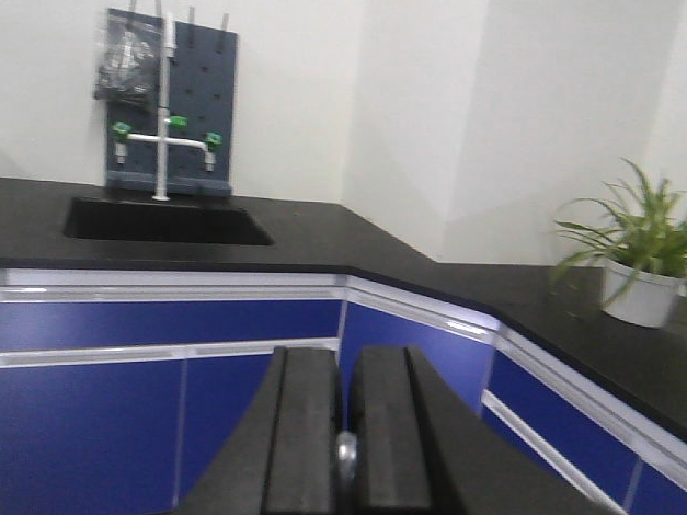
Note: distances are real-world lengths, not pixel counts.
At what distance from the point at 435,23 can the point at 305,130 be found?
62.7 centimetres

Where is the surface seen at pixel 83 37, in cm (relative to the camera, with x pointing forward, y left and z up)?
(156.4, 75.4, 64.0)

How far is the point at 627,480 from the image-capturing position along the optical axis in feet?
3.088

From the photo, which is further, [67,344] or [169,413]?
[169,413]

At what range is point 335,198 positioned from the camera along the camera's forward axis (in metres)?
2.071

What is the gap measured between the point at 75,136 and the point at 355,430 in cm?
179.6

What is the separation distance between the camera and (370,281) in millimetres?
1310

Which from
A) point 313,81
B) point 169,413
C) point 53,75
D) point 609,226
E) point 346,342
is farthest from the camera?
point 313,81

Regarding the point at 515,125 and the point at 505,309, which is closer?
the point at 505,309

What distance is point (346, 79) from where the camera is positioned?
1.940m

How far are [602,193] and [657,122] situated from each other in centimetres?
27.1

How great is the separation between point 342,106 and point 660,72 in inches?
39.89

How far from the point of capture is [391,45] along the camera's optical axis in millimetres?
1719

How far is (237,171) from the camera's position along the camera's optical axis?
6.193 ft

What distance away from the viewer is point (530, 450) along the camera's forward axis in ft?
3.688

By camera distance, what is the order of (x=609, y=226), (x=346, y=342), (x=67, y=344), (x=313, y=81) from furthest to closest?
(x=313, y=81), (x=609, y=226), (x=346, y=342), (x=67, y=344)

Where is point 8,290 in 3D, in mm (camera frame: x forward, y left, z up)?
(1063, 653, -65)

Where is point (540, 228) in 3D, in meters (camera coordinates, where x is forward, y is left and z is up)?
(1.584, -0.578, 0.085)

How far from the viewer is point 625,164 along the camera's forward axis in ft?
5.397

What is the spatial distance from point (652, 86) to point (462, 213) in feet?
2.372

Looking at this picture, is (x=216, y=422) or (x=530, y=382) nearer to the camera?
(x=530, y=382)

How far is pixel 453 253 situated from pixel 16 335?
104.7cm

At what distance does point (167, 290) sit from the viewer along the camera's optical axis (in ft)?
3.898
